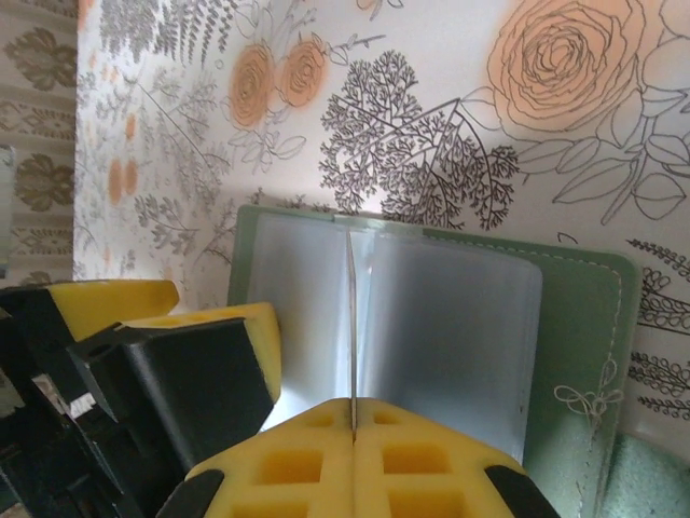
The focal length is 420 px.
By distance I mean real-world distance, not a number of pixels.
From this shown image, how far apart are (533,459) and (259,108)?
17.7 centimetres

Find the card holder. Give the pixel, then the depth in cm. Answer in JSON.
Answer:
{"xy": [583, 324], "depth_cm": 10.0}

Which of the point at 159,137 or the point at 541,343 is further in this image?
the point at 159,137

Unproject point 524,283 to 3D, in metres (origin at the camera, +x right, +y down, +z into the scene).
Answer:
(0.046, 0.006, 0.109)

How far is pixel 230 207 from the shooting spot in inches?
8.63

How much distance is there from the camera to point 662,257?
0.294 ft

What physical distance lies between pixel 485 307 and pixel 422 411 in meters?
0.040

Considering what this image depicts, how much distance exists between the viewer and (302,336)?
0.169 metres

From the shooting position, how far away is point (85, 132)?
1.398 ft

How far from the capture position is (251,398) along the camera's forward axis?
143 millimetres

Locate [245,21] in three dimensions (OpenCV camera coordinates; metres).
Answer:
(-0.051, -0.118, 0.207)

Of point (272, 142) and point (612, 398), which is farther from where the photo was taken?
point (272, 142)

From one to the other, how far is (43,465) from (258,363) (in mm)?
67

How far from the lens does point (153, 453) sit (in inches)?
4.81

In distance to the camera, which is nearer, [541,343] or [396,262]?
[541,343]

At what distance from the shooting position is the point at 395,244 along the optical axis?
0.138m

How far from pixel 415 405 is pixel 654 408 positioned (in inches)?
2.47

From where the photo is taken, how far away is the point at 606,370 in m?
0.097

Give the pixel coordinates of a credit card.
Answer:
(353, 324)
